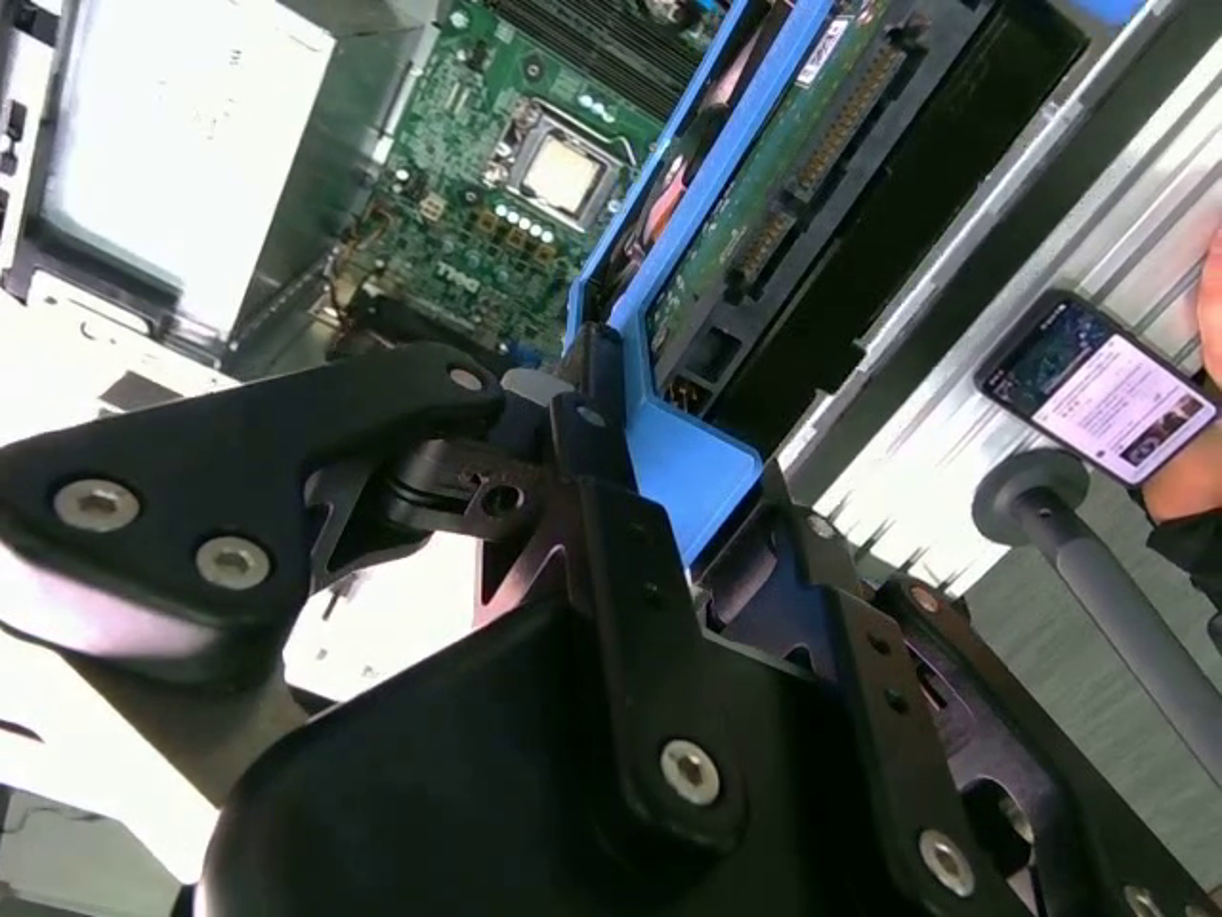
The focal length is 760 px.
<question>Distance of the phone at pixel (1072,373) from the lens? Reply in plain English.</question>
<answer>From the lens, the phone at pixel (1072,373) is about 48.4 cm away.</answer>
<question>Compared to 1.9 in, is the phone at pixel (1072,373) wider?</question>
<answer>Yes</answer>
